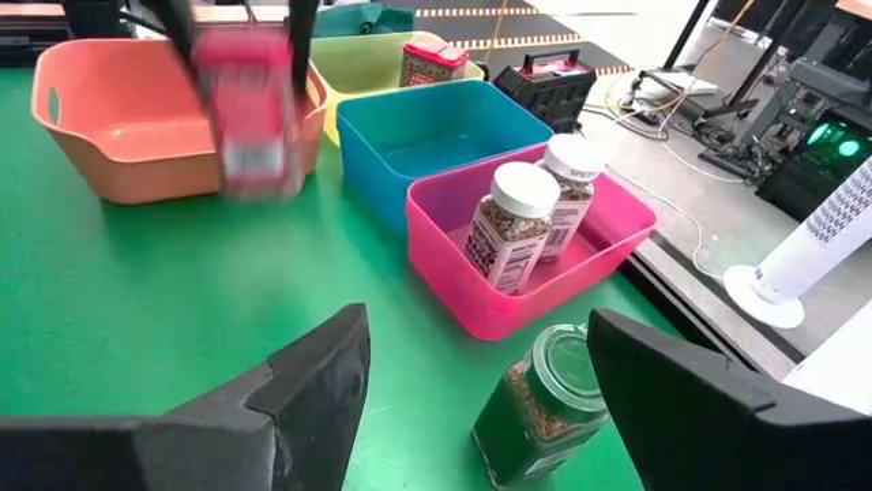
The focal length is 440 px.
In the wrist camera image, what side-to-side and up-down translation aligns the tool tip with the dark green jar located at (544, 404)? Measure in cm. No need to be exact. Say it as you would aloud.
Right four centimetres, then down eight centimetres.

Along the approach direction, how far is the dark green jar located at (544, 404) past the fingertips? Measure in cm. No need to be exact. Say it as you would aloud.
Seven centimetres.

